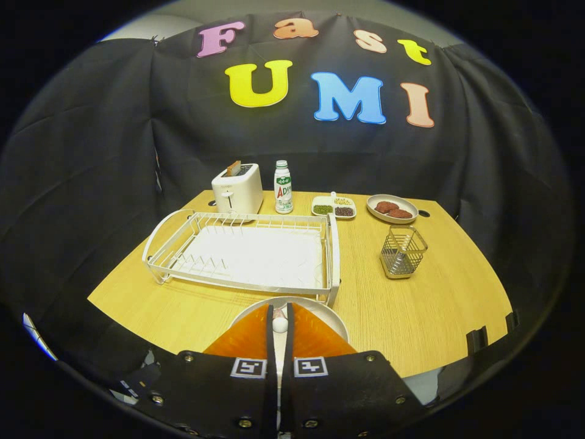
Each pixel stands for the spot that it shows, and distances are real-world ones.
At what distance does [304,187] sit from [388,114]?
608 mm

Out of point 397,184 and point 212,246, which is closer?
point 212,246

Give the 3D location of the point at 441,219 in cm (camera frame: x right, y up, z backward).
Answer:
(56.3, 0.9, -60.0)

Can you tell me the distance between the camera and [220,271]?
409mm

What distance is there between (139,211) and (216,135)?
597 millimetres

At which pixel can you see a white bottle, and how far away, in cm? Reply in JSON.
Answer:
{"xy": [284, 186], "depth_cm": 62.3}

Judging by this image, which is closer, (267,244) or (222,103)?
(267,244)

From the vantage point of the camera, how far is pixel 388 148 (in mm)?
836

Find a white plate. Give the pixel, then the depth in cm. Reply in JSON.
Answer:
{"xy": [333, 319], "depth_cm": 26.7}

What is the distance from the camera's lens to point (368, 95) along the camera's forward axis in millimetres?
715

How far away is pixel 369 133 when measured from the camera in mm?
812

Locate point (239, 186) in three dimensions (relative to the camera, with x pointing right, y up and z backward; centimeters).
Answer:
(-15.1, 10.8, -54.8)

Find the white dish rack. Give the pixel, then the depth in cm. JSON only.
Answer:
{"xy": [248, 253], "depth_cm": 46.8}

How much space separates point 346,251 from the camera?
467 mm

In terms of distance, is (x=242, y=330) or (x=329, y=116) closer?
(x=242, y=330)

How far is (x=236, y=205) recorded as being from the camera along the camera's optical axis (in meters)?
0.570

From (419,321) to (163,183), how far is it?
1261 millimetres

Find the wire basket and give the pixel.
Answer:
[403, 252]

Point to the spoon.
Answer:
(279, 324)

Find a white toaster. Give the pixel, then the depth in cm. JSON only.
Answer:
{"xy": [236, 189], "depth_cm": 54.9}

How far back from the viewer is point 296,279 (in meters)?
0.383

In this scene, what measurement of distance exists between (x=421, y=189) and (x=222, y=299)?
106.3 cm

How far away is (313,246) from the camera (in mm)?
488
